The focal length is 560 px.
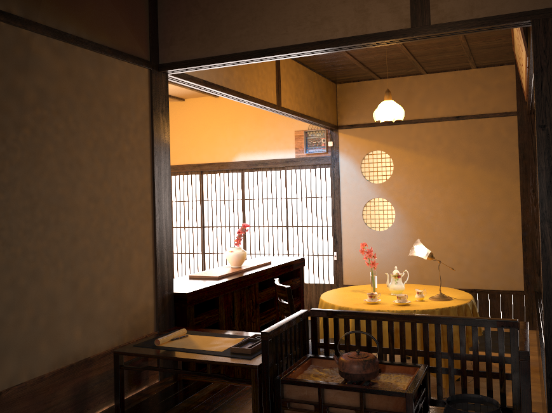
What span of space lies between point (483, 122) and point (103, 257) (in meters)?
4.91

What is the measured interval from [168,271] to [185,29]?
62.4 inches

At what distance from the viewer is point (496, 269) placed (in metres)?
6.52

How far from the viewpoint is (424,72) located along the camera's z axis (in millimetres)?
6631

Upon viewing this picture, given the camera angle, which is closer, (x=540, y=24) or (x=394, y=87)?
(x=540, y=24)

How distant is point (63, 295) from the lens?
293cm

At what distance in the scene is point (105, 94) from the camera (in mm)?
3237

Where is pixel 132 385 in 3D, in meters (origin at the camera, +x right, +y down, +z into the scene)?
(-0.85, 1.06, 3.41)

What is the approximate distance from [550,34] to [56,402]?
3067mm

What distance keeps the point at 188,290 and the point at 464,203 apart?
3.99 metres

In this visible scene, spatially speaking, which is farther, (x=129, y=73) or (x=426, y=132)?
(x=426, y=132)

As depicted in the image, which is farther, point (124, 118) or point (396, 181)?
point (396, 181)

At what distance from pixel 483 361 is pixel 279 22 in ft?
7.24

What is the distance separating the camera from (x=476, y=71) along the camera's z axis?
6.54m

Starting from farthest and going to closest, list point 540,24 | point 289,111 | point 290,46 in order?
point 289,111
point 290,46
point 540,24

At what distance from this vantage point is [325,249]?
921cm

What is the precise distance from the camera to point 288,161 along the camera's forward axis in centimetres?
753

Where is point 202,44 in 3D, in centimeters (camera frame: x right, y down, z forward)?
(-47, -103, 355)

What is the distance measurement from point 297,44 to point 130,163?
1.24 metres

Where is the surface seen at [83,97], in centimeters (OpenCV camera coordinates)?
(-105, -60, 307)

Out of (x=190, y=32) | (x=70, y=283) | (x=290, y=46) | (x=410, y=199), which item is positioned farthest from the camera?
(x=410, y=199)

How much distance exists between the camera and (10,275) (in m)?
2.64

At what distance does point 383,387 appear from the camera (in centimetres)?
263
